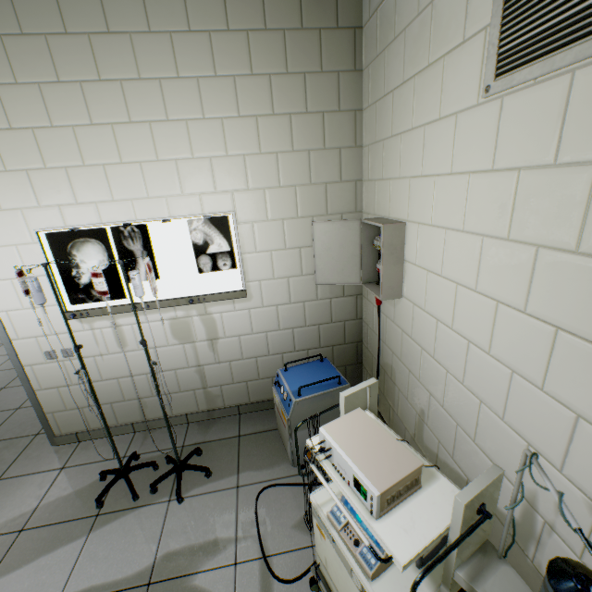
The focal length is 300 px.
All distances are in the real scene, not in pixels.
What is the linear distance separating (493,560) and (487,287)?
0.99 m

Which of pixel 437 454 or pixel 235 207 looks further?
pixel 235 207

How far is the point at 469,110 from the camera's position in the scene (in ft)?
4.02

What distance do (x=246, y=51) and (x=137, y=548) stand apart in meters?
3.37

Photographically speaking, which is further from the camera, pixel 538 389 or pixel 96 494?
pixel 96 494

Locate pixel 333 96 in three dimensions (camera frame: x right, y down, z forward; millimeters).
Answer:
(278, -1478, 2195)

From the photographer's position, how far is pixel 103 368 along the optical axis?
2617 millimetres

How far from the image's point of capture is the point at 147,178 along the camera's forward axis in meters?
2.18

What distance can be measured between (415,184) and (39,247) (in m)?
2.68

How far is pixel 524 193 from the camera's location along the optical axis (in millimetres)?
1031

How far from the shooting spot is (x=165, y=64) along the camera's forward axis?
6.49ft

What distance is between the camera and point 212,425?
2.88 metres

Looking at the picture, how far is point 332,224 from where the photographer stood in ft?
7.27

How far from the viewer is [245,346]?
9.07ft

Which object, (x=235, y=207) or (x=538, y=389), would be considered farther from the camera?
(x=235, y=207)

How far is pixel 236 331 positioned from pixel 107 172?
157 centimetres

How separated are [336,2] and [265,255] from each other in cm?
181

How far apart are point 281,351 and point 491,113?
2290 millimetres

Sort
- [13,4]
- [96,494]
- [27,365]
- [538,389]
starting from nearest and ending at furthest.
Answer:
[538,389]
[13,4]
[96,494]
[27,365]

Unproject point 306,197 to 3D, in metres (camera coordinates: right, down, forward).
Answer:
(0.09, -0.80, 2.40)

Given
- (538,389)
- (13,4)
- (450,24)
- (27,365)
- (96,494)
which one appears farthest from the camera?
(27,365)

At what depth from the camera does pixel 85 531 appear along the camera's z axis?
203 centimetres

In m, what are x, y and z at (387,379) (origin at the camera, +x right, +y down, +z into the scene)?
(0.76, 0.69, 2.46)
